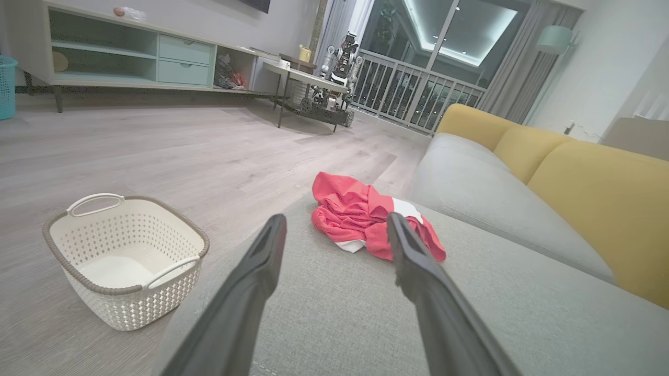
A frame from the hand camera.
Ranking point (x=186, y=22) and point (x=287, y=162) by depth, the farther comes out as point (x=186, y=22).
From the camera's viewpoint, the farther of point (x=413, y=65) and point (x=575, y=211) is point (x=413, y=65).
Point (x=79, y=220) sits 2 ft from the camera.
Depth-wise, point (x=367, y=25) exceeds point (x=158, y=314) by 11 ft.
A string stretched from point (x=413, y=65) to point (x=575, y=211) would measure 12 ft.
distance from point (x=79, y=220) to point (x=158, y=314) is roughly 1 ft
